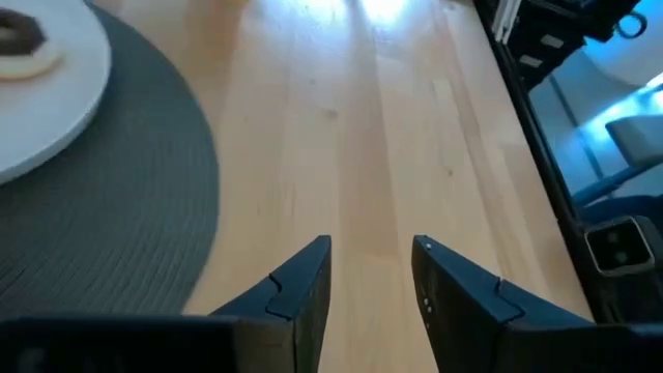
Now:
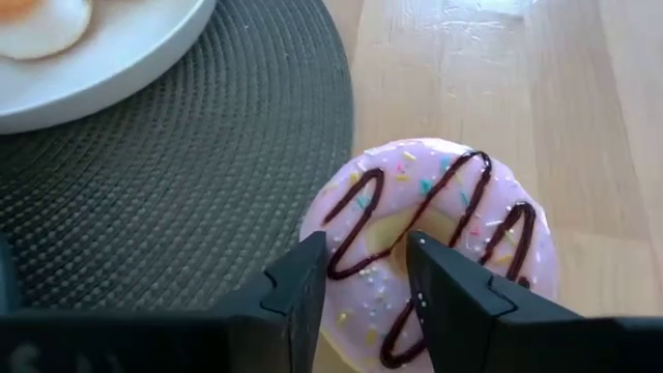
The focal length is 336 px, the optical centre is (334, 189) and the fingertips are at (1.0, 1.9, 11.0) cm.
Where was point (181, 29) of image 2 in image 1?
[77, 126]
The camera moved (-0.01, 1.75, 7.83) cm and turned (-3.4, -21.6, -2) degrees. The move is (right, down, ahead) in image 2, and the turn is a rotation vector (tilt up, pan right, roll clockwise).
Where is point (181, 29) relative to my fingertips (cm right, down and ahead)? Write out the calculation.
In image 1: (77, 126)
Lens distortion: small
Without the rotation = (77, 126) rotated by (3.4, 21.6, 2) degrees = (239, 112)
Parallax in y = 112 - 29 = 83 px
Pixels from centre = 112 - 189 = -77 px
Depth = (focal length * move down - pixels from centre * move ahead) / parallax = (336 * 1.75 - (-77) * 7.83) / 83 = (588 - (-602.91)) / 83 = 1190.91 / 83 = 14.3 cm
Right of the camera = (x - centre x) * depth / focal length = (181 - 334) * 14.3 / 336 = -6.5 cm
Down from the camera = (y - centre y) * depth / focal length = (29 - 189) * 14.3 / 336 = -6.8 cm
Offset = (right, down, depth) - fingertips = (-6.5, -6.8, 14.3) - (1.0, 1.9, 11.0) = (-7.5, -8.7, 3.3) cm
Between the fingers? no
